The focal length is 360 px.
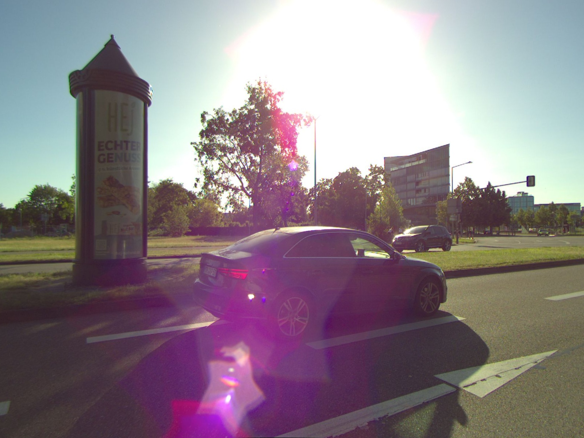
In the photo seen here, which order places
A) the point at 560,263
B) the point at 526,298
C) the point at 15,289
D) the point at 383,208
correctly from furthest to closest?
the point at 383,208 > the point at 560,263 > the point at 526,298 > the point at 15,289

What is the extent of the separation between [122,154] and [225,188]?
18913 millimetres

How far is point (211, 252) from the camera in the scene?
4.15 metres

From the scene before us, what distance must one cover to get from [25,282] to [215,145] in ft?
59.3

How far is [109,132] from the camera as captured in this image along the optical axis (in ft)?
24.4

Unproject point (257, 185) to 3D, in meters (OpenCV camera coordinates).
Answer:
(-2.42, -2.22, 24.63)

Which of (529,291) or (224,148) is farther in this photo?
(224,148)

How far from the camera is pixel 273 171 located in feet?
87.2

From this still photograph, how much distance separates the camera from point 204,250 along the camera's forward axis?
163 inches

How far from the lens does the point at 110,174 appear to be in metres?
7.44

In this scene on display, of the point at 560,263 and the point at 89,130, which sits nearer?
the point at 89,130

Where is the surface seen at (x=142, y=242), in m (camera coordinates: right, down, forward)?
(-3.44, 0.53, 8.14)

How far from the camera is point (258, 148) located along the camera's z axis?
24.2 meters

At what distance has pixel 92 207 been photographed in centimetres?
732

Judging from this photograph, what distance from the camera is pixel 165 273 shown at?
3671 millimetres

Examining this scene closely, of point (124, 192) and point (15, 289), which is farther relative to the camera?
point (124, 192)

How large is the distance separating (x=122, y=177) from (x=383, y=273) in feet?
18.6

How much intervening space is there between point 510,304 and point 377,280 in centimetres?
312

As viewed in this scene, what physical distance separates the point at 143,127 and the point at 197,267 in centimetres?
548

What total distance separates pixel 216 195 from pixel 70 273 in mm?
17702

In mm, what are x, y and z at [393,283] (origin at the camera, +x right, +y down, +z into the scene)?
(1525, 938, 5461)

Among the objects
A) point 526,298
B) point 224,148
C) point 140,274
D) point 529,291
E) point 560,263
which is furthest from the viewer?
point 224,148

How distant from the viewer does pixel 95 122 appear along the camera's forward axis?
7340 mm
